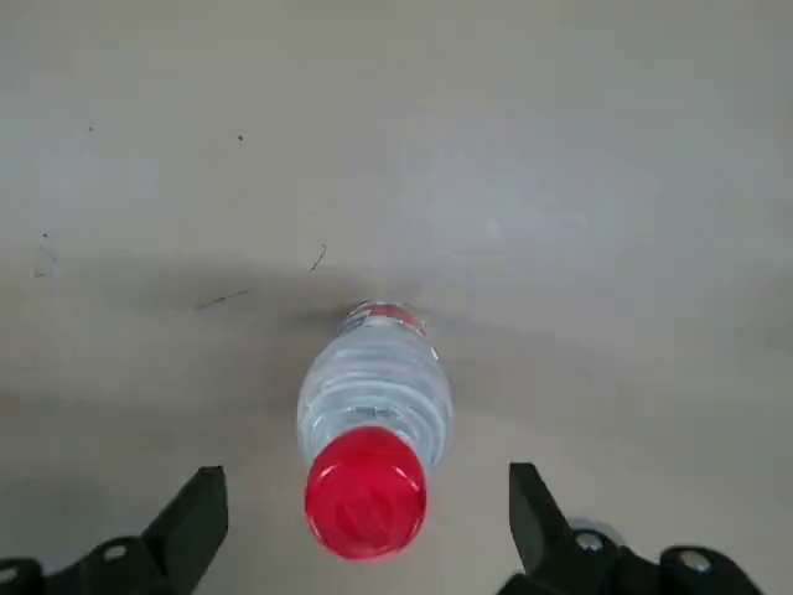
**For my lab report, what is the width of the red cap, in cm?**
3.2 centimetres

